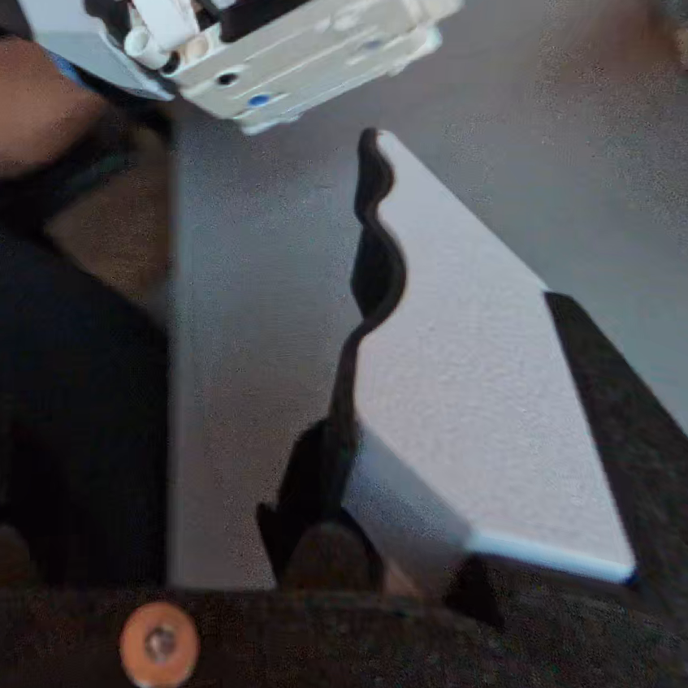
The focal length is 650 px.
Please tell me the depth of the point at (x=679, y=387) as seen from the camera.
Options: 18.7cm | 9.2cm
18.7cm
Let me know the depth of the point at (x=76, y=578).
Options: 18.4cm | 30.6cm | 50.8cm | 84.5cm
30.6cm
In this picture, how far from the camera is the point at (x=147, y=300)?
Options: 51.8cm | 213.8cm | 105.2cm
51.8cm
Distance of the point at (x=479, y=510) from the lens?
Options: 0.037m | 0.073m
0.073m
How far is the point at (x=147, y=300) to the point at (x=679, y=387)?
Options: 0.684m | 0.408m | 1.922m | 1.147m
0.408m
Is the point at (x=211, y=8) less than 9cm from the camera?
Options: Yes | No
No
